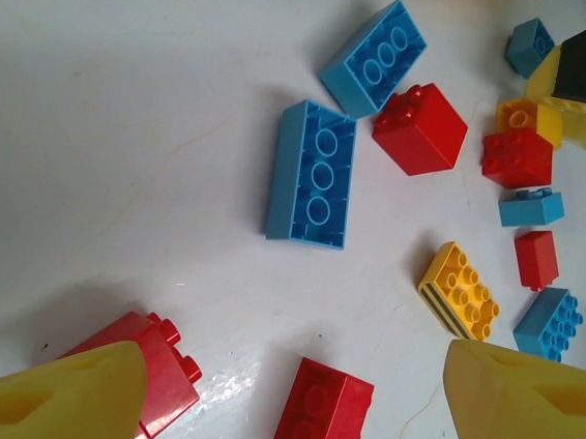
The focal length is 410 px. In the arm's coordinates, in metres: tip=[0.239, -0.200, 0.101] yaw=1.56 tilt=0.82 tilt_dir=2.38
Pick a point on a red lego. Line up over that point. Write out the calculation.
Red lego: pixel (320, 426)
Going straight down, the gripper lands at: (168, 318)
Offset right in the picture ≈ 0.058 m
Offset up in the picture ≈ -0.047 m
Picture right, in the arm's axes = (cos(yaw), sin(yaw)) = (cos(1.56), sin(1.56)) = (0.011, 1.000)
Picture up, in the arm's axes = (-sin(yaw), cos(yaw)) = (-1.000, 0.011)
Move = offset right × picture right + offset up × picture up = 0.058 × (0.011, 1.000) + (-0.047) × (-1.000, 0.011) = (0.048, 0.057) m
New position = tip + move = (0.239, -0.200) + (0.048, 0.057) = (0.287, -0.143) m
Distance to move = √(0.048² + 0.057²) = 0.075 m
Lined up already (within 0.02 m)? 0.075 ≥ 0.02, so no
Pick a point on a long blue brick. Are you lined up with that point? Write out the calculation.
Long blue brick: pixel (309, 205)
Going straight down, the gripper lands at: (168, 318)
Offset right in the picture ≈ 0.057 m
Offset up in the picture ≈ 0.048 m
Picture right, in the arm's axes = (cos(yaw), sin(yaw)) = (cos(1.56), sin(1.56)) = (0.011, 1.000)
Picture up, in the arm's axes = (-sin(yaw), cos(yaw)) = (-1.000, 0.011)
Move = offset right × picture right + offset up × picture up = 0.057 × (0.011, 1.000) + 0.048 × (-1.000, 0.011) = (-0.047, 0.058) m
New position = tip + move = (0.239, -0.200) + (-0.047, 0.058) = (0.192, -0.142) m
Distance to move = √((-0.047)² + 0.058²) = 0.075 m
Lined up (within 0.02 m)? 0.075 ≥ 0.02, so no
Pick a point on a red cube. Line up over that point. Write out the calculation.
Red cube: pixel (518, 158)
Going straight down, the gripper lands at: (168, 318)
Offset right in the picture ≈ 0.229 m
Offset up in the picture ≈ 0.088 m
Picture right, in the arm's axes = (cos(yaw), sin(yaw)) = (cos(1.56), sin(1.56)) = (0.011, 1.000)
Picture up, in the arm's axes = (-sin(yaw), cos(yaw)) = (-1.000, 0.011)
Move = offset right × picture right + offset up × picture up = 0.229 × (0.011, 1.000) + 0.088 × (-1.000, 0.011) = (-0.085, 0.230) m
New position = tip + move = (0.239, -0.200) + (-0.085, 0.230) = (0.154, 0.030) m
Distance to move = √((-0.085)² + 0.230²) = 0.245 m
Lined up already (within 0.02 m)? 0.245 ≥ 0.02, so no
